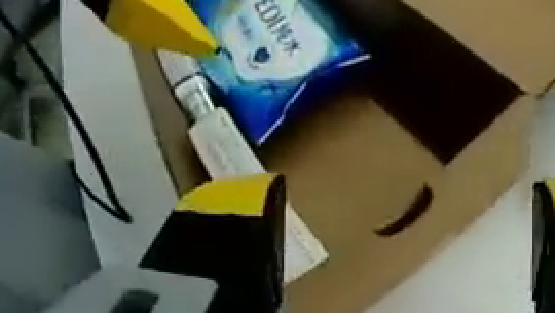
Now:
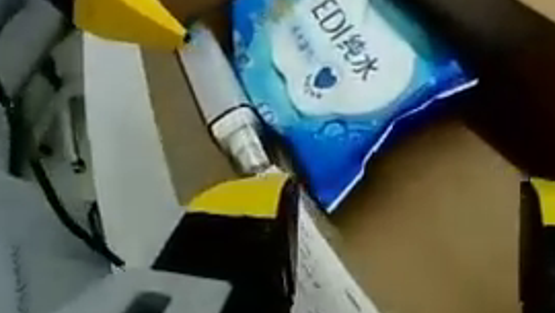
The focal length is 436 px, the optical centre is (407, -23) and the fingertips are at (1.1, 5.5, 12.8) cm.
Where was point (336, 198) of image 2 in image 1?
[262, 136]
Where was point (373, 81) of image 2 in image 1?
[296, 57]
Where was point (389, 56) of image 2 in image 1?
[309, 39]
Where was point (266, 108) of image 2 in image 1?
[216, 76]
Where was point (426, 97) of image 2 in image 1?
[329, 65]
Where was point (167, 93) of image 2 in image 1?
[146, 71]
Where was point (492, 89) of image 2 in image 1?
[382, 62]
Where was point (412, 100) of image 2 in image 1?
[320, 68]
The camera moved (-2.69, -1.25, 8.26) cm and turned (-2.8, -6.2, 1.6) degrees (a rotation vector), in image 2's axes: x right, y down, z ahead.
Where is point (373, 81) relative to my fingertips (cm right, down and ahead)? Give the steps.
Same point in image 1: (296, 57)
Lens distortion: small
Corrected for the turn = (296, 57) rotated by (2.8, 6.2, -1.6) degrees = (348, 36)
Disparity in y = 36 − 81 = -45 px
Pixels from centre = 36 − (-23) = 59 px
Depth = (focal length × move down − pixels from centre × move ahead) ÷ disparity = (436 × (-1.25) − 59 × 8.26) ÷ (-45) = (-545 − 487.34) ÷ (-45) = -1032.34 ÷ (-45) = 22.9 cm
Right of the camera = (x − centre x) × depth ÷ focal length = (373 − 407) × 22.9 ÷ 436 = -1.8 cm
Down from the camera = (y − centre y) × depth ÷ focal length = (81 − (-23)) × 22.9 ÷ 436 = 5.5 cm
Offset = (right, down, depth) − fingertips = (-1.8, 5.5, 22.9) − (1.1, 5.5, 12.8) = (-2.9, 0.0, 10.1) cm
Between the fingers? no
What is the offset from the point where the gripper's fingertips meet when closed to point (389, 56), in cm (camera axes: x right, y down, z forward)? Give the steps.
Same point in image 1: (309, 39)
Lens distortion: small
Corrected for the turn = (309, 39) rotated by (2.8, 6.2, -1.6) degrees = (359, 18)
Disparity in y = 18 − 56 = -38 px
Pixels from centre = 18 − (-23) = 41 px
Depth = (focal length × move down − pixels from centre × move ahead) ÷ disparity = (436 × (-1.25) − 41 × 8.26) ÷ (-38) = (-545 − 338.66) ÷ (-38) = -883.66 ÷ (-38) = 23.3 cm
Right of the camera = (x − centre x) × depth ÷ focal length = (389 − 407) × 23.3 ÷ 436 = -1.0 cm
Down from the camera = (y − centre y) × depth ÷ focal length = (56 − (-23)) × 23.3 ÷ 436 = 4.2 cm
Offset = (right, down, depth) − fingertips = (-1.0, 4.2, 23.3) − (1.1, 5.5, 12.8) = (-2.1, -1.3, 10.5) cm
Between the fingers? no
